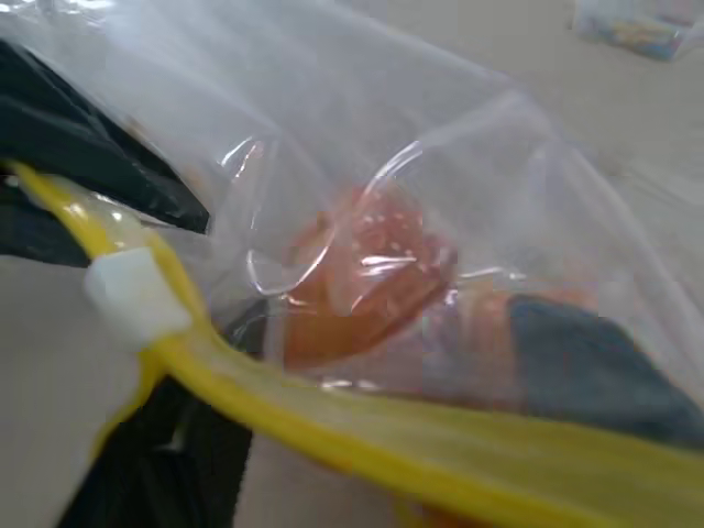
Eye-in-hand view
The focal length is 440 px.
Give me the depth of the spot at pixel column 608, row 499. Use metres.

0.094 m

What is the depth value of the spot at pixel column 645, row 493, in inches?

4.1 in

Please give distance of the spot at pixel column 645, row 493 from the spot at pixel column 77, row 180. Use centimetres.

14.1 cm

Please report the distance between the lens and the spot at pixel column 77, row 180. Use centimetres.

7.6 cm

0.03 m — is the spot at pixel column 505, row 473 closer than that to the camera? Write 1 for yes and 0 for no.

0

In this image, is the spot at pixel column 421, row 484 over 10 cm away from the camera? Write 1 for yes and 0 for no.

0

